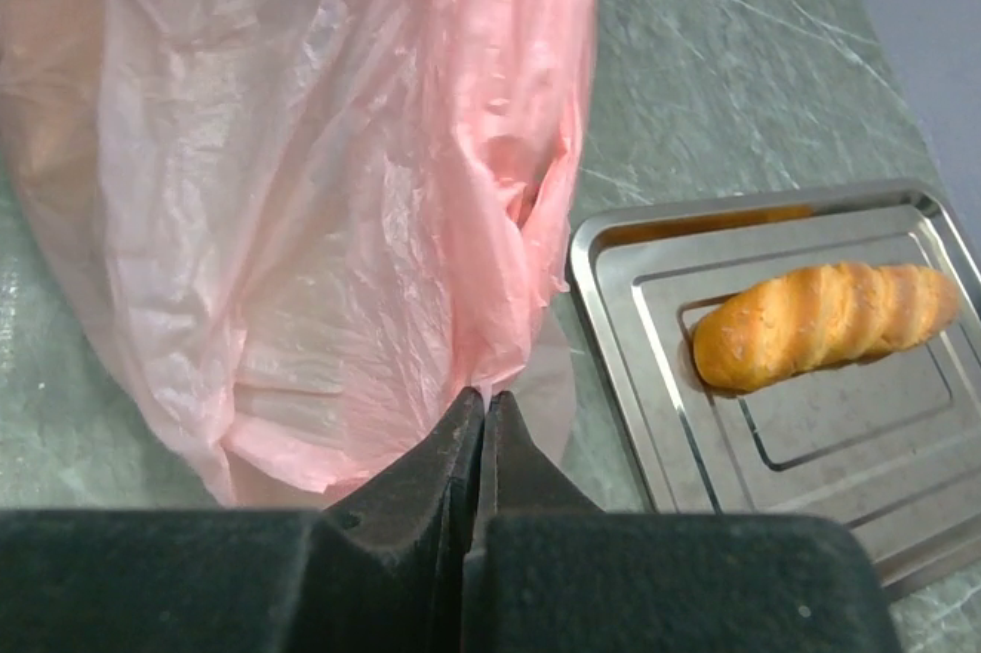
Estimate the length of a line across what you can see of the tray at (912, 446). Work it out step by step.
True size: about 26.1 cm
Opposite edges: (760, 195), (906, 591)
Apparent size = sqrt((906 - 760)^2 + (591 - 195)^2) = 422 px
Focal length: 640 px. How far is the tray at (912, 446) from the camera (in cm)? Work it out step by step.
Depth = focal length * true size / apparent size = 640 * 26.1 / 422 = 39.6 cm
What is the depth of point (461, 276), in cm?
14.0
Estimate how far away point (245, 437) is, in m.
0.165
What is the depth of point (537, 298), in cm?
13.6
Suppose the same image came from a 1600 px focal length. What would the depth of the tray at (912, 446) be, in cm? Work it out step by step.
Depth = focal length * true size / apparent size = 1600 * 26.1 / 422 = 99.0 cm
